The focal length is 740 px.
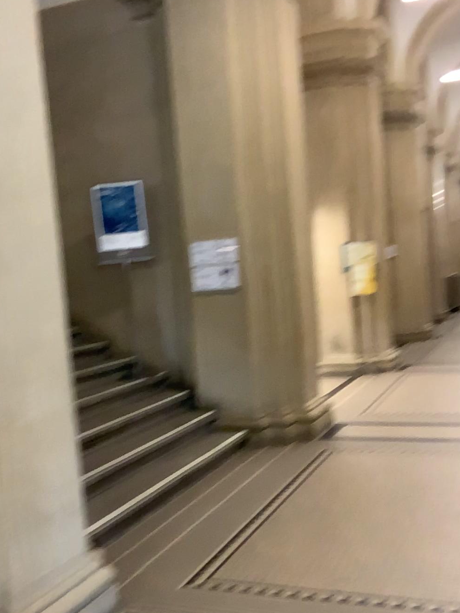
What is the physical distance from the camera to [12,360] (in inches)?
115

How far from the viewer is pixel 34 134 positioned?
311 centimetres

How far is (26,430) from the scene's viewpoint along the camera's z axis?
9.75ft

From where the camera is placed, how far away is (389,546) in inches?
153

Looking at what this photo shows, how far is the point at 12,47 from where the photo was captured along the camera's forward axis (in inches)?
119

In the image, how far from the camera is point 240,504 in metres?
4.71

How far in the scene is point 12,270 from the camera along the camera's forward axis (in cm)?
296

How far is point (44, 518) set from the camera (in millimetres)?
3032

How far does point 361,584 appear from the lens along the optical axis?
3448 mm
